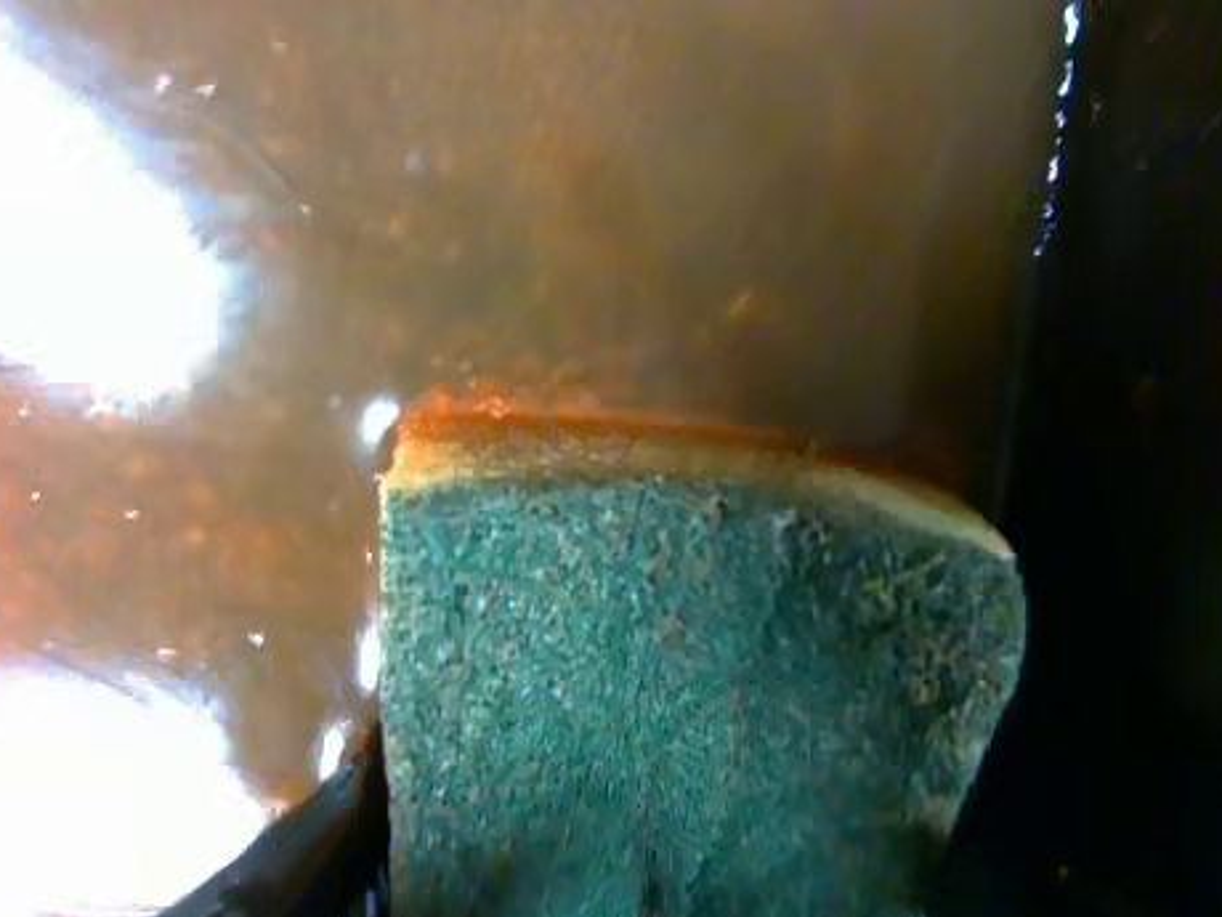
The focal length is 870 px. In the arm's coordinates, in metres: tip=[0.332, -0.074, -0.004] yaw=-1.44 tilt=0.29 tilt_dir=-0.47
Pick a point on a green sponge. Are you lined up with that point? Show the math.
Green sponge: pixel (670, 695)
Going straight down, the gripper lands at: (638, 785)
Offset right in the picture ~ 0.000 m
Offset up in the picture ~ 0.020 m
Picture right, in the arm's axes = (cos(yaw), sin(yaw)) = (cos(-1.44), sin(-1.44)) = (0.130, -0.991)
Picture up, in the arm's axes = (-sin(yaw), cos(yaw)) = (0.991, 0.130)
Move = offset right * picture right + offset up * picture up = 0.000 * (0.130, -0.991) + 0.020 * (0.991, 0.130) = (0.020, 0.003) m
Goal = tip + move = (0.332, -0.074) + (0.020, 0.003) = (0.352, -0.071) m
Distance to move = sqrt(0.020**2 + 0.003**2) = 0.02022 m
Lined up (within 0.02 m)? 0.02022 >= 0.02, so no
